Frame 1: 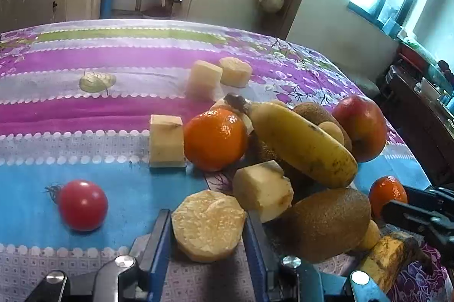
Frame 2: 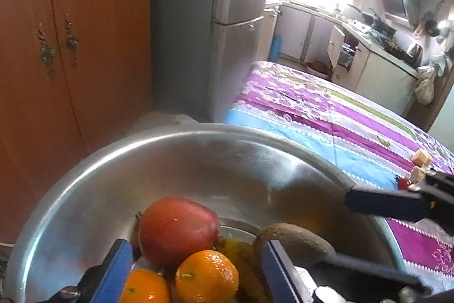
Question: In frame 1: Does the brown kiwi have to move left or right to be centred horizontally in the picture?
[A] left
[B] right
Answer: A

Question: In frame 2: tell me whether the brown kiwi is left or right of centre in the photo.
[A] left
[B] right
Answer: B

